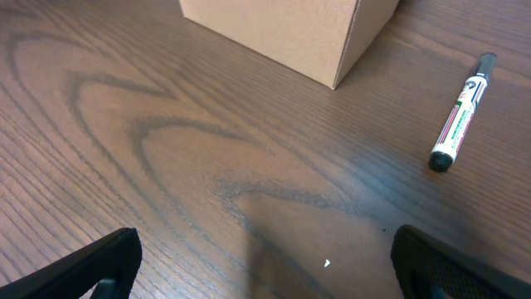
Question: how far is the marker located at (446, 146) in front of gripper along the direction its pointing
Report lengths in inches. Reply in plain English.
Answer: That'd be 4.1 inches.

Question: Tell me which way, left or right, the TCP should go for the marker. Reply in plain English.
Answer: right

